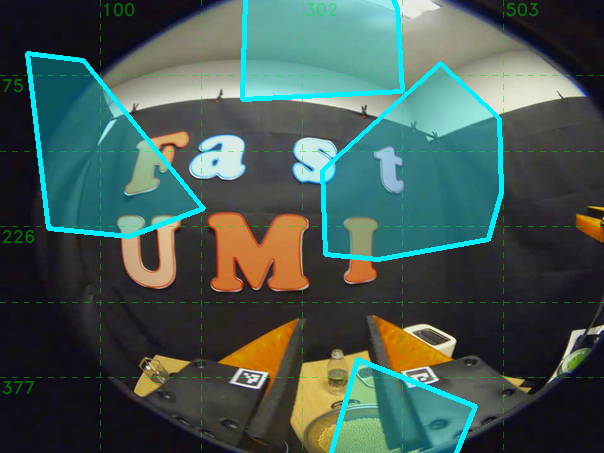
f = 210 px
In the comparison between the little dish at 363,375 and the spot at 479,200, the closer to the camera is the little dish at 363,375.
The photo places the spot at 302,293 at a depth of 57cm.
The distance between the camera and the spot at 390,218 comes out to 68cm.
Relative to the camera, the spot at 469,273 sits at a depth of 60cm.
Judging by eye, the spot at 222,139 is 58cm from the camera.
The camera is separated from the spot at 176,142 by 53cm.
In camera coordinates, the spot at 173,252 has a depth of 50cm.
